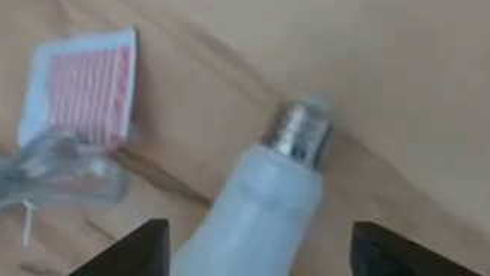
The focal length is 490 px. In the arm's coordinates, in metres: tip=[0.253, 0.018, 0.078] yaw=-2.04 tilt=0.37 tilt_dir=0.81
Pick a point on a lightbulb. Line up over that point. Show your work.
Lightbulb: at (237, 270)
Spot straight below the gripper: (303, 175)
Gap right in the picture ≈ -0.016 m
Gap up in the picture ≈ -0.028 m
Picture right, in the arm's axes = (cos(yaw), sin(yaw)) = (cos(-2.04), sin(-2.04)) = (-0.452, -0.892)
Picture up, in the arm's axes = (-sin(yaw), cos(yaw)) = (0.892, -0.452)
Move = gap right * picture right + gap up * picture up = -0.016 * (-0.452, -0.892) + (-0.028) * (0.892, -0.452) = (-0.018, 0.027) m
New position = tip + move = (0.253, 0.018) + (-0.018, 0.027) = (0.235, 0.045) m
Length of the move = sqrt((-0.018)^2 + 0.027^2) = 0.032 m
Lined up to begin with (within 0.02 m)? 0.032 >= 0.02, so no
